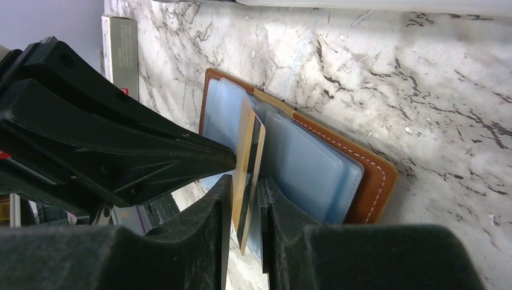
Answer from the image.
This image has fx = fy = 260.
In comparison with the brown card holder at 377,184, is the tan credit card at 251,131 positioned left or right in the photo? left
To get the tan credit card at 251,131 to the brown card holder at 377,184, which way does it have to go in the frame: down or up? down
